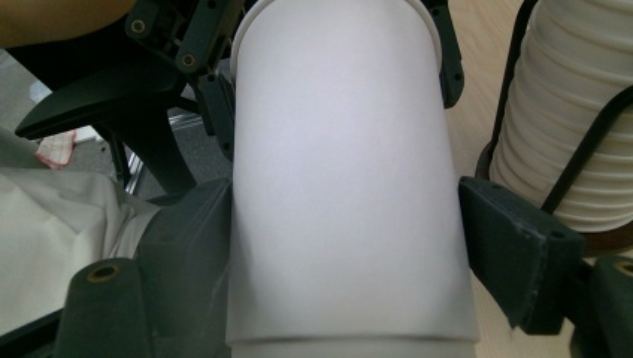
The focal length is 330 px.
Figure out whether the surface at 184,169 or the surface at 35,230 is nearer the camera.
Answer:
The surface at 35,230 and the surface at 184,169 differ in depth, and the closer of them is the surface at 35,230.
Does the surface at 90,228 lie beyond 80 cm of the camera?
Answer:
No
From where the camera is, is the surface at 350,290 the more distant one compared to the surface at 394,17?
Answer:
No
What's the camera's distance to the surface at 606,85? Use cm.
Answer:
In this image, the depth of the surface at 606,85 is roughly 12.9 cm.
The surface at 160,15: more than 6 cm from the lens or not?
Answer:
Yes
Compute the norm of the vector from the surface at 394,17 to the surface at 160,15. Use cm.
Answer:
The straight-line distance between the surface at 394,17 and the surface at 160,15 is 8.9 cm.
